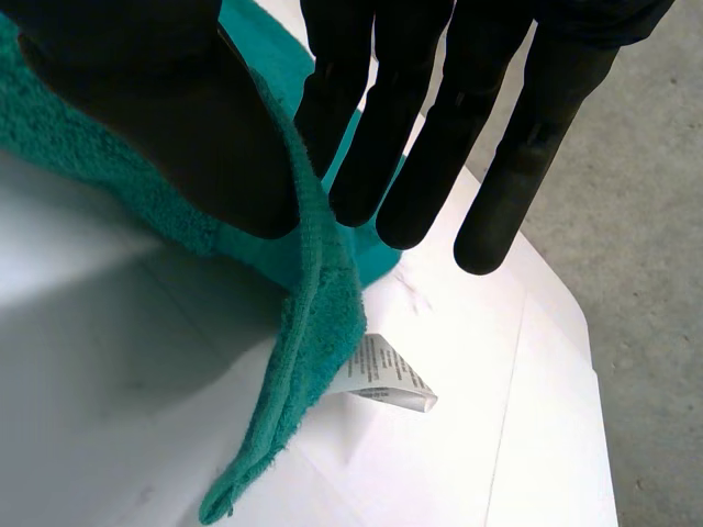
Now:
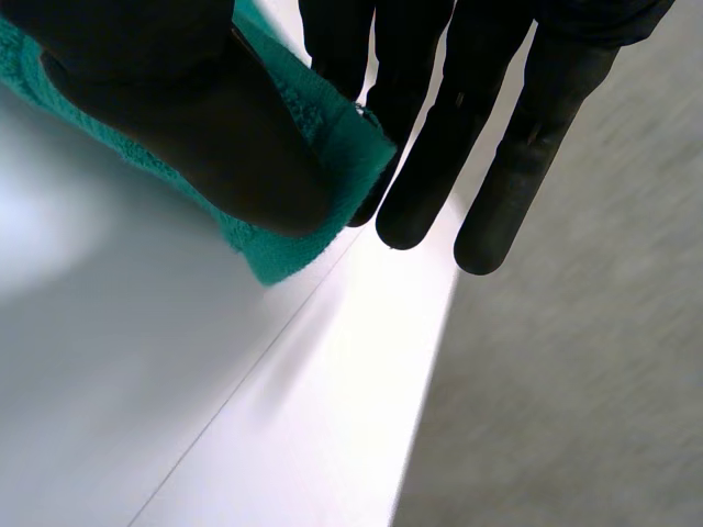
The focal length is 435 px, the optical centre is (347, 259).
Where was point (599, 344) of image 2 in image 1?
out of view
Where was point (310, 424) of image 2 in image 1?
out of view
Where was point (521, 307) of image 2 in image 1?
[650, 396]
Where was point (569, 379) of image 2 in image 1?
out of view
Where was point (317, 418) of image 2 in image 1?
out of view
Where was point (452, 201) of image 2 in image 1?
[566, 288]
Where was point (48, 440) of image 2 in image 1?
out of view
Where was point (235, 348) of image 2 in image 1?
[469, 488]
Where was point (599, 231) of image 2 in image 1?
out of view
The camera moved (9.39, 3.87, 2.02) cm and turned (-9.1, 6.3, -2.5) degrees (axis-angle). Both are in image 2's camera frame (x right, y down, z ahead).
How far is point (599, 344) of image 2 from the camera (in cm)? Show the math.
Match in image 1: out of view, so can't triangulate
Depth by eye: about 67.9 cm
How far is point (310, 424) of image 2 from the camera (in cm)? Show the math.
Match in image 1: out of view, so can't triangulate
Depth by eye: about 24.5 cm
